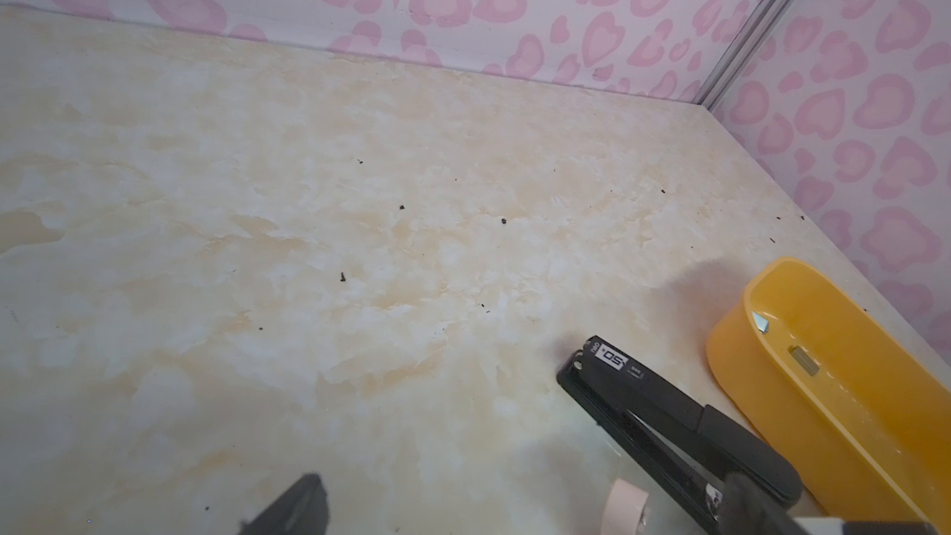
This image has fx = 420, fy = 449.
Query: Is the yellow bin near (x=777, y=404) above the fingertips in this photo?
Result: Yes
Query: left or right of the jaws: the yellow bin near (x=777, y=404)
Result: Right
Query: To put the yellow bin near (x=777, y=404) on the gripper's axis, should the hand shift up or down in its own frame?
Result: Down
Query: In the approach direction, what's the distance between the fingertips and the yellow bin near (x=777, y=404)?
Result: About 16.7 cm
